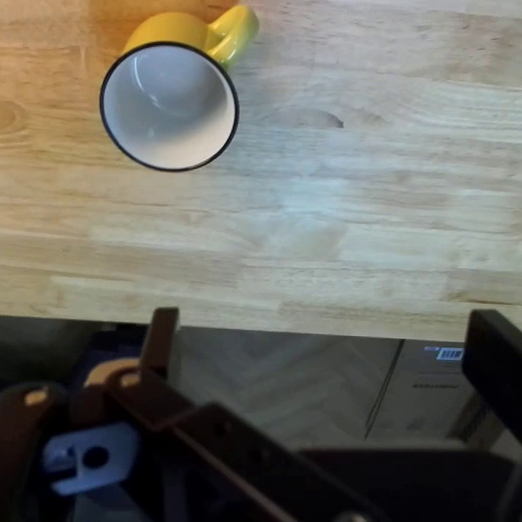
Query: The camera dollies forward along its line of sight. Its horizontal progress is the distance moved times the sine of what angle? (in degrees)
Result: approximately 42 degrees
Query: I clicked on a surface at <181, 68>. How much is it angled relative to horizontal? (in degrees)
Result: approximately 1 degree
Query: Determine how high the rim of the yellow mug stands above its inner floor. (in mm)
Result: approximately 82 mm
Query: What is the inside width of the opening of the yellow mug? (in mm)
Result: approximately 88 mm
